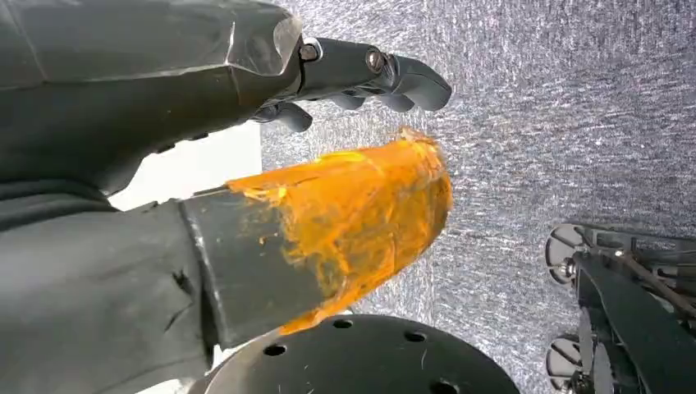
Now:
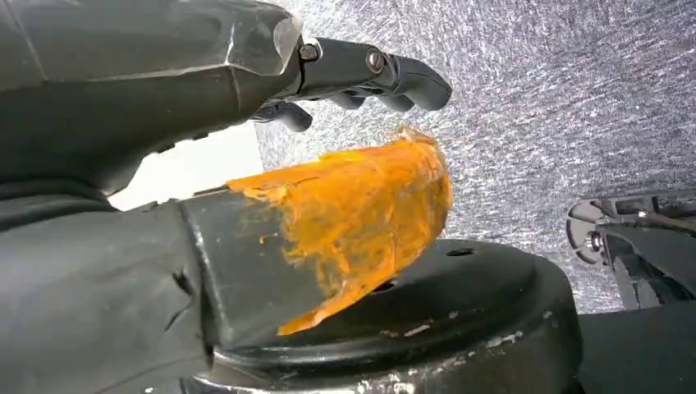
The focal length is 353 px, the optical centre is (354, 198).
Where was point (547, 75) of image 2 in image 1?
[562, 91]
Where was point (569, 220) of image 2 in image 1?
[550, 238]
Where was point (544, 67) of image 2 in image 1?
[562, 83]
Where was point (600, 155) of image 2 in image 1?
[594, 184]
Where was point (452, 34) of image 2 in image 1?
[477, 24]
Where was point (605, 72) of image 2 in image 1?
[620, 103]
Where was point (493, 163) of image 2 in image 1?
[490, 167]
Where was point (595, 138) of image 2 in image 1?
[594, 166]
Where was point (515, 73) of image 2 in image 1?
[532, 82]
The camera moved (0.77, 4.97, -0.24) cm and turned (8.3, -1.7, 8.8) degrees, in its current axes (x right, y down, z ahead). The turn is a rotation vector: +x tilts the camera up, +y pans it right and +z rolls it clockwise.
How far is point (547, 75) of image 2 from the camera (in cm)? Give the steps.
Match in image 1: (562, 91)
Lens distortion: small
Corrected for the turn = (562, 91) rotated by (-8.3, 1.7, -8.8) degrees = (553, 113)
Parallax in y = 113 - 75 = 38 px
Pixels from centre = 113 - 198 = -85 px
Depth = (focal length * move down - pixels from centre * move ahead) / parallax = (353 * 4.97 - (-85) * (-0.24)) / 38 = (1754.41 - 20.4) / 38 = 1734.01 / 38 = 45.6 cm
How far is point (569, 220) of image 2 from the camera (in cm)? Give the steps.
Match in image 1: (550, 238)
Lens distortion: small
Corrected for the turn = (550, 238) rotated by (-8.3, 1.7, -8.8) degrees = (576, 259)
Parallax in y = 259 - 220 = 39 px
Pixels from centre = 259 - 198 = 61 px
Depth = (focal length * move down - pixels from centre * move ahead) / parallax = (353 * 4.97 - 61 * (-0.24)) / 39 = (1754.41 - (-14.64)) / 39 = 1769.05 / 39 = 45.4 cm
